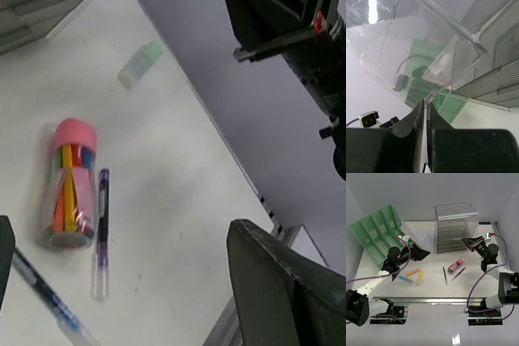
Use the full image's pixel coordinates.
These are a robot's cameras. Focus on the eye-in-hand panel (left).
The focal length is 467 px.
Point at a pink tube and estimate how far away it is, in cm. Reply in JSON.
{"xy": [71, 184], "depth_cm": 41.1}
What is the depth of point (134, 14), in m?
0.706
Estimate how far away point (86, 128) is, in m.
0.455
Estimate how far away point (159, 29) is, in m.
0.801
